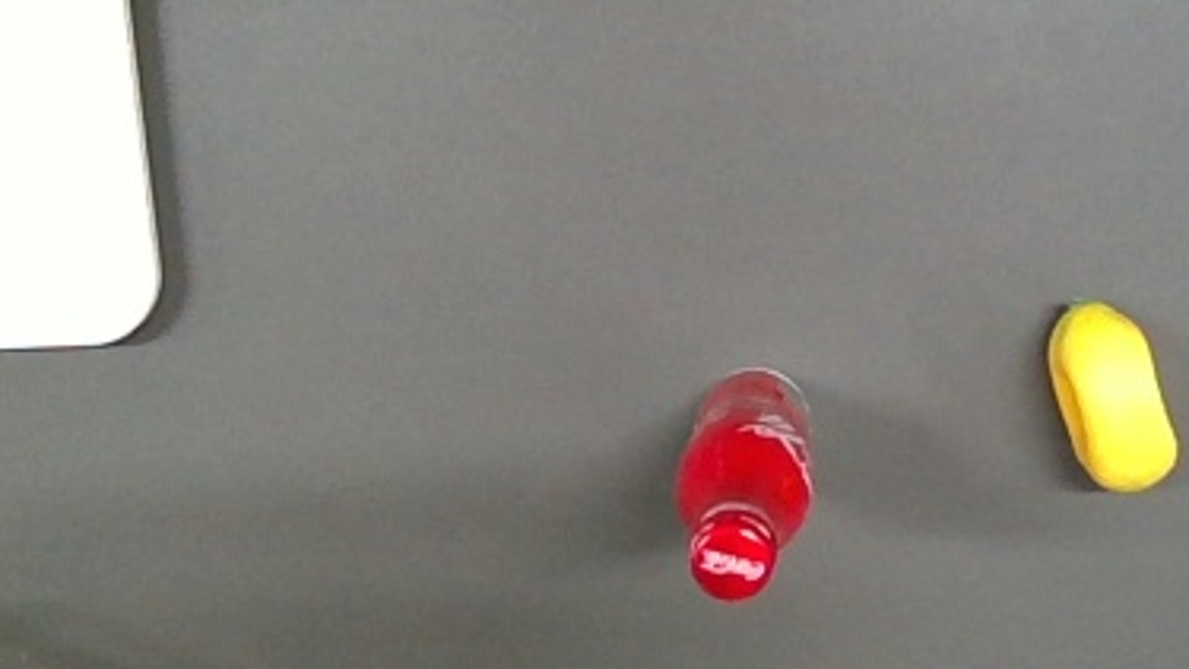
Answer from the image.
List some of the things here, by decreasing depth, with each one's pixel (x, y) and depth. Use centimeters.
1. yellow object: [1101, 363], 53.1 cm
2. red bottle: [743, 489], 43.6 cm

